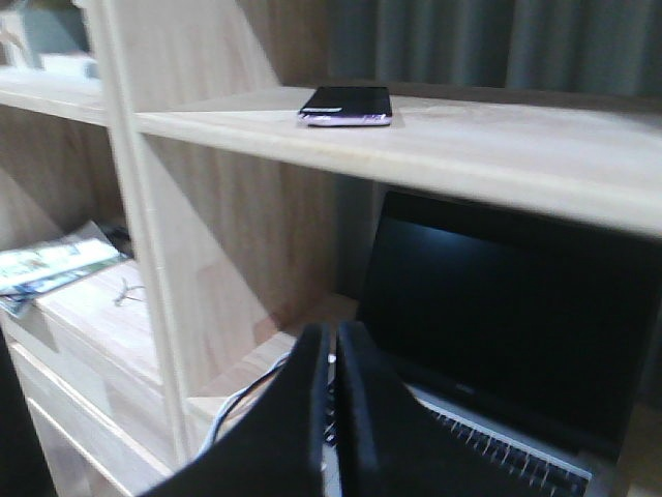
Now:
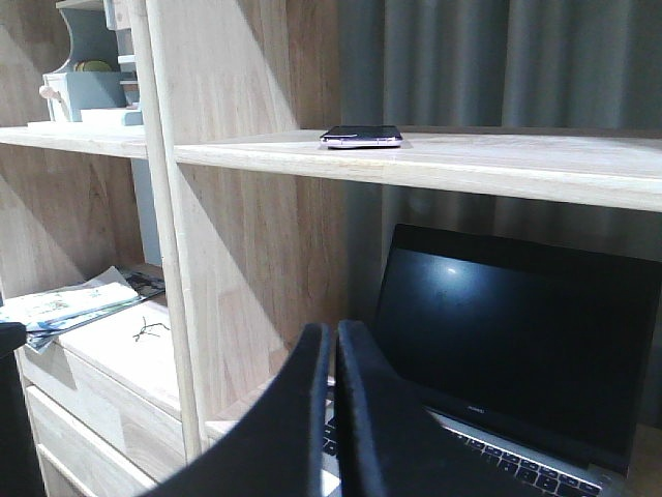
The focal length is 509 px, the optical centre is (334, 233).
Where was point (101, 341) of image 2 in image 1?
[81, 305]
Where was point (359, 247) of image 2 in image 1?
[348, 208]
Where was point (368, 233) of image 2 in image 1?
[358, 193]
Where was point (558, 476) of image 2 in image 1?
[546, 465]
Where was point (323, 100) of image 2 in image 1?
[308, 50]
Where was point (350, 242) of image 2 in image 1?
[339, 203]
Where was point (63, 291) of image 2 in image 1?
[41, 248]
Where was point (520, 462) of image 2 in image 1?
[508, 448]
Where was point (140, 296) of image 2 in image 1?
[121, 254]
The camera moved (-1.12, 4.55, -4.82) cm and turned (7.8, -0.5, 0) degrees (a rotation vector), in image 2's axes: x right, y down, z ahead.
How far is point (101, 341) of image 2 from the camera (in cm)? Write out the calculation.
Match in image 1: (81, 305)
Lens distortion: small
Corrected for the turn = (81, 305) rotated by (-7.8, 0.5, 0) degrees = (79, 377)
Shift in y = 377 − 341 = 36 px
Pixels from centre = 377 − 233 = 144 px
Depth = (focal length × move down − pixels from centre × move ahead) / shift = (509 × 4.55 − 144 × (-4.82)) / 36 = (2315.95 − (-694.08)) / 36 = 3010.03 / 36 = 83.6 cm
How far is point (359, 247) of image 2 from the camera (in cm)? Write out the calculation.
Match in image 1: (348, 208)
Lens distortion: small
Corrected for the turn = (348, 208) rotated by (-7.8, 0.5, 0) degrees = (352, 277)
Shift in y = 277 − 247 = 30 px
Pixels from centre = 277 − 233 = 44 px
Depth = (focal length × move down − pixels from centre × move ahead) / shift = (509 × 4.55 − 44 × (-4.82)) / 30 = (2315.95 − (-212.08)) / 30 = 2528.03 / 30 = 84.3 cm
